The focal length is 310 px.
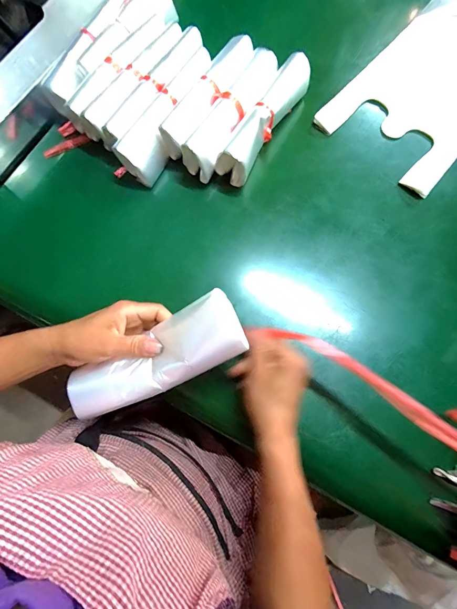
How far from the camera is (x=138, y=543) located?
8.62 inches

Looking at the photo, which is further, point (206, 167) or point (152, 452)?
point (206, 167)

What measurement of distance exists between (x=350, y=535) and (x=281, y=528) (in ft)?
2.054

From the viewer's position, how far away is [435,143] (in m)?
0.462

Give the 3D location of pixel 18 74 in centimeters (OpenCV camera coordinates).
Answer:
(-29.0, -31.7, 42.7)

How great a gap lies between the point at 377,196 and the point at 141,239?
1.183 ft

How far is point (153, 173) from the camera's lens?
0.456 metres

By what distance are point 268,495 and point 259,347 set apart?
14.5cm

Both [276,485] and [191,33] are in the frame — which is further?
[191,33]

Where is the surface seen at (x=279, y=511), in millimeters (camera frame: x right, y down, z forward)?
(48, 197, 295)

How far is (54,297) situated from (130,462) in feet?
1.003

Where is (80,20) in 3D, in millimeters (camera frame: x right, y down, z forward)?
(-218, -419, 458)

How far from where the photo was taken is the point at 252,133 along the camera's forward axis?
0.413m

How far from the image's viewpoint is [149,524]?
23.8cm

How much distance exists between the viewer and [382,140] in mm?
471

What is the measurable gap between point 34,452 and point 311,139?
0.527 metres

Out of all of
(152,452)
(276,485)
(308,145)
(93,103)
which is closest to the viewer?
(276,485)

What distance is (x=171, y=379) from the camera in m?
0.311

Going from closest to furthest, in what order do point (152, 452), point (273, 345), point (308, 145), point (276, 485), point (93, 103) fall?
1. point (276, 485)
2. point (273, 345)
3. point (152, 452)
4. point (93, 103)
5. point (308, 145)

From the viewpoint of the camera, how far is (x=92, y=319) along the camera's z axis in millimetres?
315

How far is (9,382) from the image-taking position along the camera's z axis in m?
0.327

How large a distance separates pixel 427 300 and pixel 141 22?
1.862 ft
